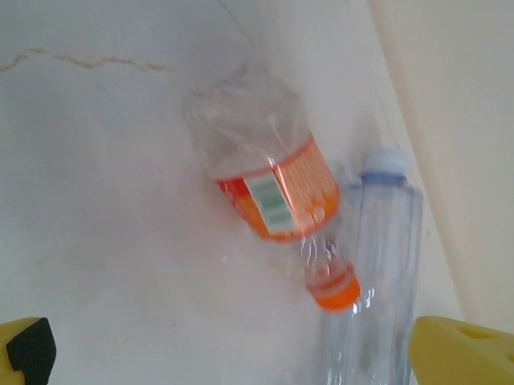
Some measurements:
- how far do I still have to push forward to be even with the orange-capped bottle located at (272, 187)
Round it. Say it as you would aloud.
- eight centimetres
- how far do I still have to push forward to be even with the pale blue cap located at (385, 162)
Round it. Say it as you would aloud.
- seventeen centimetres
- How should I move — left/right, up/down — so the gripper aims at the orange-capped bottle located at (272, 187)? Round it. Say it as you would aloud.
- right by two centimetres and up by zero centimetres
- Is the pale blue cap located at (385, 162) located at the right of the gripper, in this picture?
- yep
